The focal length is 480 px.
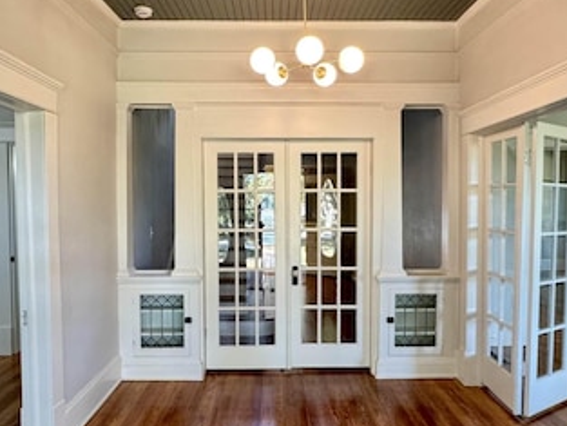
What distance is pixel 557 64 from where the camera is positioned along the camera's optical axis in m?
2.74

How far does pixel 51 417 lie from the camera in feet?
9.33

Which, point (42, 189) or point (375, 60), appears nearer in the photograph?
point (42, 189)

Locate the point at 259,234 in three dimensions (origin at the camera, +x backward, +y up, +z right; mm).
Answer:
(-4202, -195, -210)

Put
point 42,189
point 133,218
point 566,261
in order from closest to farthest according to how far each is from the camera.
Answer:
1. point 42,189
2. point 566,261
3. point 133,218

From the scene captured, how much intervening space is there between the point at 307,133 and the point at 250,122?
49 centimetres

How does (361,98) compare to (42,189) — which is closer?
(42,189)

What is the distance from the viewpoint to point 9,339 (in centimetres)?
461

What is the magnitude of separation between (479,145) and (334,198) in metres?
1.26

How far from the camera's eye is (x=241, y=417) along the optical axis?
11.0 feet

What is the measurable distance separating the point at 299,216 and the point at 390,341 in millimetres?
1328

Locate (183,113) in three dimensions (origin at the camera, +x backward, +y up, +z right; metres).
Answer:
(-4.04, 0.84, -0.84)

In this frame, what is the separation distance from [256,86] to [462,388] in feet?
9.90

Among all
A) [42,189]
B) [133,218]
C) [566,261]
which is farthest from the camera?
[133,218]

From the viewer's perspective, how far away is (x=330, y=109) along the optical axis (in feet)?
13.4

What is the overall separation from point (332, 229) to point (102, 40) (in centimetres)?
240

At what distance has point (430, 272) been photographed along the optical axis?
13.5ft

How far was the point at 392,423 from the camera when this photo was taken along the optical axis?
130 inches

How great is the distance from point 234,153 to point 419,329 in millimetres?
2214

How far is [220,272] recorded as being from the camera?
166 inches

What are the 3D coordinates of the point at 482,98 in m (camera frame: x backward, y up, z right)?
(-3.67, 0.86, 1.51)

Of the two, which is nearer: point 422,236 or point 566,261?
point 566,261

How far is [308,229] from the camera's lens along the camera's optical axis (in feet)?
13.8
